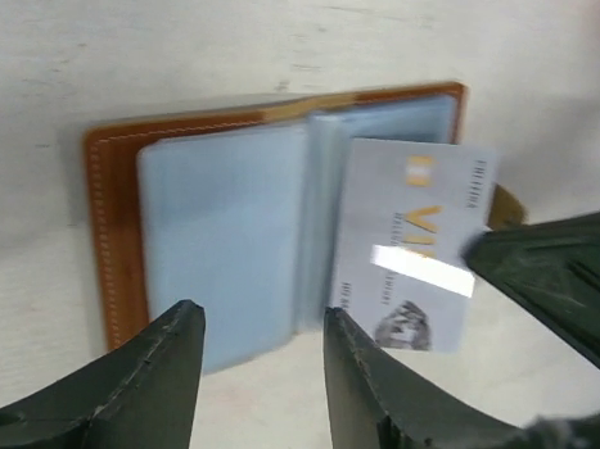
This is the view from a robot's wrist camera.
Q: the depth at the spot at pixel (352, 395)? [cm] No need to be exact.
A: 9 centimetres
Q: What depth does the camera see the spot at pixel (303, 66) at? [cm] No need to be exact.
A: 19 centimetres
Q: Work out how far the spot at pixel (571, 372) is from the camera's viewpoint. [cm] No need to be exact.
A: 45 centimetres
